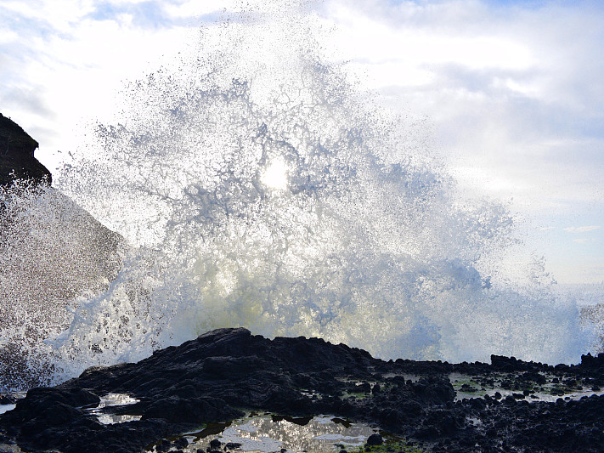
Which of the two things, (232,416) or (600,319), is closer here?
(232,416)

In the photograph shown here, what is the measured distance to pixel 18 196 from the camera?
72.3 feet

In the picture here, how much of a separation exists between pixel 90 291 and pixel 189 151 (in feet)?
19.0

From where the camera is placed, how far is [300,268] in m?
15.6

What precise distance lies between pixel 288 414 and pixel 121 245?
10.9m

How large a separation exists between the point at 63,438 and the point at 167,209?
34.7ft

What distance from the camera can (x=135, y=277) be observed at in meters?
14.8

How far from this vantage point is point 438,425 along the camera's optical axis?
7.23 metres

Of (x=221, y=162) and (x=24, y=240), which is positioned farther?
(x=24, y=240)

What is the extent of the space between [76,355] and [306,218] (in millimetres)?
8081

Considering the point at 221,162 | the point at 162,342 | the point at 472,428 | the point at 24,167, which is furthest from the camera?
the point at 24,167

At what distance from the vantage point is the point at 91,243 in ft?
85.9

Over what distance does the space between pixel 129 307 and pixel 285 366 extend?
19.1 feet

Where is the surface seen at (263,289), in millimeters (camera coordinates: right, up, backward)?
(-1225, -2009, -15245)

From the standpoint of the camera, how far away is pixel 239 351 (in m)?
10.9

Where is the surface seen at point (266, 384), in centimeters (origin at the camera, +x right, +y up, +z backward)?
(-70, -310, -937)

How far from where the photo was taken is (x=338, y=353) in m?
12.1

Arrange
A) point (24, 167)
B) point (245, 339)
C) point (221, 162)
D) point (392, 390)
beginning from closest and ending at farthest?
point (392, 390) < point (245, 339) < point (221, 162) < point (24, 167)

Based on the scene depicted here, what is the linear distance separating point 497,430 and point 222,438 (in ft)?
13.2

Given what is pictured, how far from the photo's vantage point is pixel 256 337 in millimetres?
11427

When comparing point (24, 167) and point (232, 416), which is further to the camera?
point (24, 167)

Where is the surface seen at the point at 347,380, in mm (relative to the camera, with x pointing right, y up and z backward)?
(968, -3316, -10325)

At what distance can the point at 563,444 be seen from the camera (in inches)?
256
